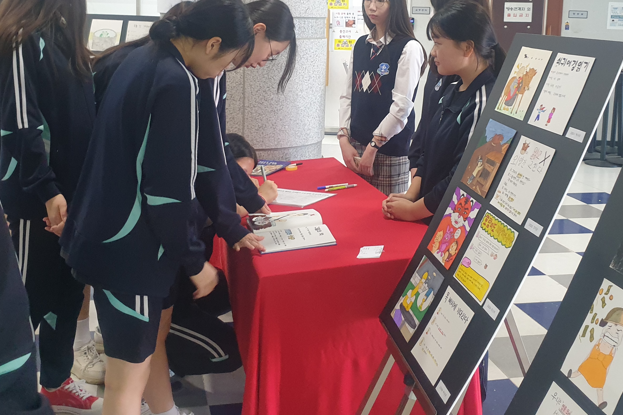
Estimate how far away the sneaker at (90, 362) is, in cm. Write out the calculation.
Opposite edges: (93, 340), (93, 384)
Physical size across the view ≈ 17.7 cm
Apparent size = 384 − 340 = 44 px
Focal length ≈ 800 px
Depth = focal length × physical size / apparent size = 800 × 17.7 / 44 = 321.8 cm
